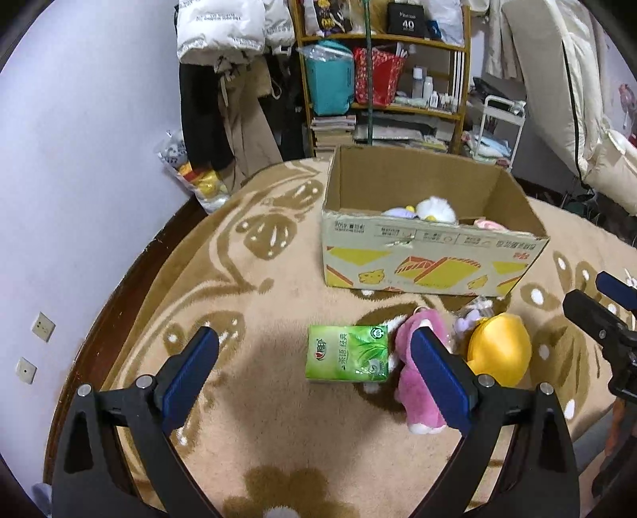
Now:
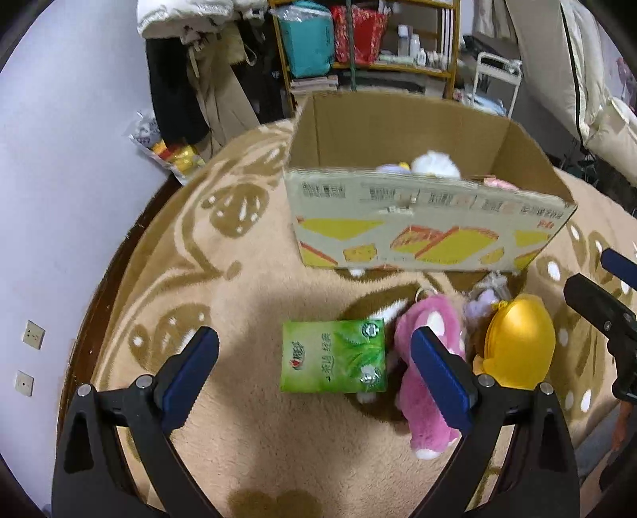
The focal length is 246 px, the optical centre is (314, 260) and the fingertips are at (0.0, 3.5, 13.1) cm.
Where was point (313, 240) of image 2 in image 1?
[336, 264]
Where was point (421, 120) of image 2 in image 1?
[426, 170]
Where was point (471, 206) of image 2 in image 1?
[455, 241]
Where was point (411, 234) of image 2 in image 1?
[410, 263]
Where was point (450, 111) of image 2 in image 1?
[451, 162]
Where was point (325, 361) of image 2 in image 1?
[341, 354]
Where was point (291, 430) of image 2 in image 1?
[308, 413]
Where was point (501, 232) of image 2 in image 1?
[482, 262]
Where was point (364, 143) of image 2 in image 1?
[379, 188]
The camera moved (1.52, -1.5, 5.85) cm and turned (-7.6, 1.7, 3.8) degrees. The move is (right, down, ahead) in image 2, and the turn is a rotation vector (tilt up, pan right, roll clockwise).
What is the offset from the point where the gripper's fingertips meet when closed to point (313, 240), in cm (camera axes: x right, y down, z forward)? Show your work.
Match in image 1: (336, 264)
Lens distortion: small
Without the rotation = (336, 264) rotated by (7.6, -1.7, -3.8) degrees = (328, 230)
Parallax in x = 328 - 313 = 15 px
Pixels from centre = 328 - 314 = 14 px
Depth = (focal length · move right - pixels from centre · move ahead) / parallax = (246 · 1.52 - 14 · 5.85) / 15 = (373.92 - 81.9) / 15 = 292.02 / 15 = 19.5 cm
Right of the camera = (x - centre x) · depth / focal length = (313 - 314) · 19.5 / 246 = -0.1 cm
Down from the camera = (y - centre y) · depth / focal length = (240 - 260) · 19.5 / 246 = -1.6 cm
From the fingertips = (right, down, depth) - fingertips = (-0.1, -1.6, 19.5) - (0.0, 3.5, 13.1) = (-0.1, -5.1, 6.4) cm
Between the fingers? no
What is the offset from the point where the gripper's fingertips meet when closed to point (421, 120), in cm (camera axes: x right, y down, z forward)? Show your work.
Match in image 1: (426, 170)
Lens distortion: too large to triangulate
Depth ≈ 22.0 cm
Right of the camera ≈ 11.6 cm
Down from the camera ≈ -15.2 cm
From the fingertips = (right, down, depth) - fingertips = (11.6, -15.2, 22.0) - (0.0, 3.5, 13.1) = (11.6, -18.7, 8.9) cm
Between the fingers? no
